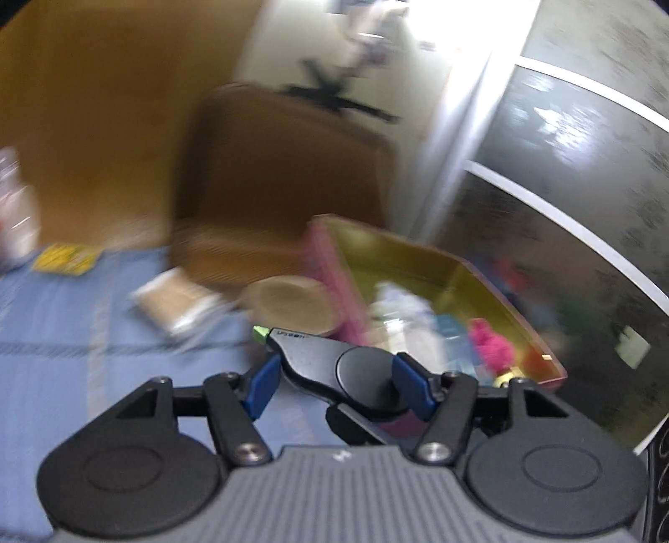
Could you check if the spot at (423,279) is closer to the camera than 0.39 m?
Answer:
no
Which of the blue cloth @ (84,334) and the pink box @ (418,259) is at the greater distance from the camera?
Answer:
the pink box
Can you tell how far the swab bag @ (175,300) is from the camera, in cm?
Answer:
25.9 cm
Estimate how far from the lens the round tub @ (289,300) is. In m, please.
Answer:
0.276 m
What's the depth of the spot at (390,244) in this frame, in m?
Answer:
0.491 m
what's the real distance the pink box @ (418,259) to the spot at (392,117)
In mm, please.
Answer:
270 mm
